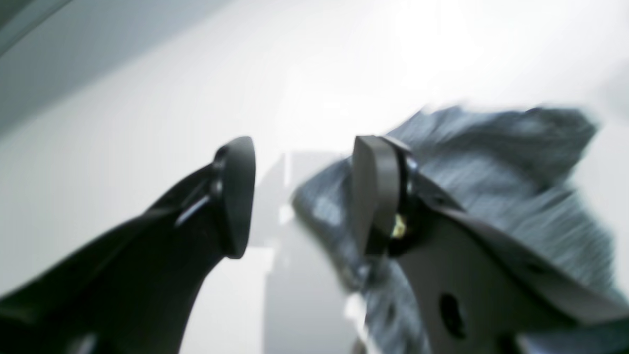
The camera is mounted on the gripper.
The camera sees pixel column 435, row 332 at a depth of 7.7 centimetres.
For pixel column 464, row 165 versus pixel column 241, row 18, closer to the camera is pixel column 464, row 165.
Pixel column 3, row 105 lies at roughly 36.9 centimetres from the camera.
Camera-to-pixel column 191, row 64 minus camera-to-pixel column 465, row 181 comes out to 8.8 centimetres.
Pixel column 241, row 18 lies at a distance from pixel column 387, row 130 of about 20.1 centimetres.
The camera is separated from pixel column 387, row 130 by 24.4 centimetres.
